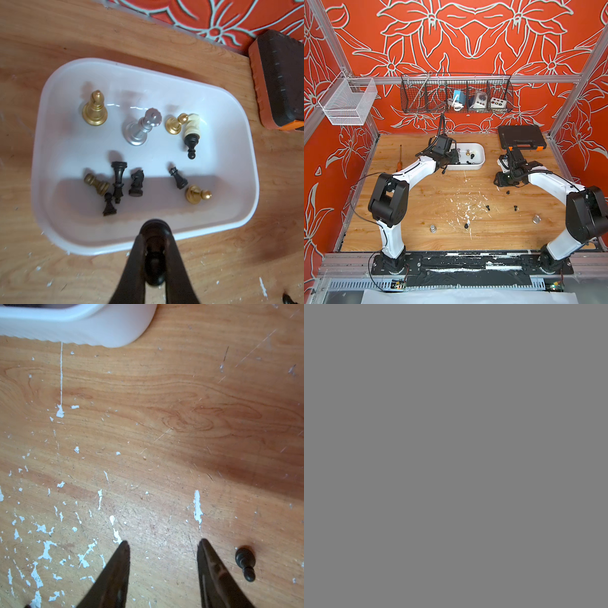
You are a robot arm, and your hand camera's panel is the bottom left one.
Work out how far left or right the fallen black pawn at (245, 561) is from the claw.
0.065m right
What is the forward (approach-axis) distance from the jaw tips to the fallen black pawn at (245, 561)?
0.025m
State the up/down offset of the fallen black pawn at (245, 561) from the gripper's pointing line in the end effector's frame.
0.048m down
